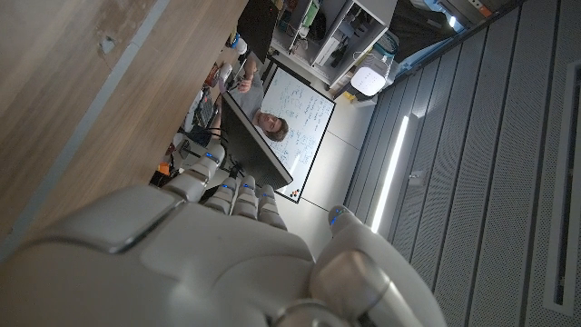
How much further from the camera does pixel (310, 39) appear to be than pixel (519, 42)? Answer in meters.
About 0.94 meters
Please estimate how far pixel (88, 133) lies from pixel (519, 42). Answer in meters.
About 2.31 meters
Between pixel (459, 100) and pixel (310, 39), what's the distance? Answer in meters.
About 1.60 meters
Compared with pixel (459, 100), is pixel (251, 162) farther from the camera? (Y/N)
N
